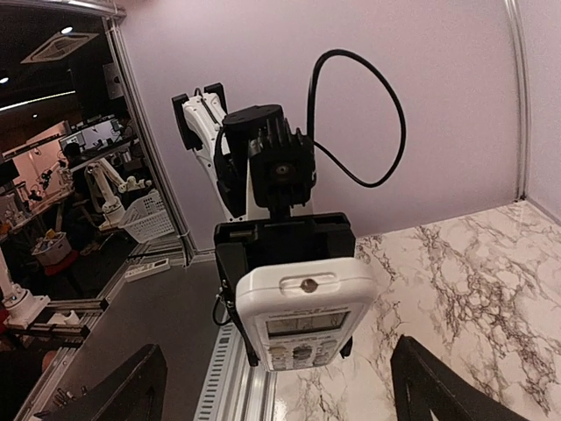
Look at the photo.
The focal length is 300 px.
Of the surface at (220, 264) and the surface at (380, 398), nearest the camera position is the surface at (220, 264).
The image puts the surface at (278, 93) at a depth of 0.679 m.
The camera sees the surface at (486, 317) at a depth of 0.404 m.
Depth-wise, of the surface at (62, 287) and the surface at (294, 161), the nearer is the surface at (294, 161).
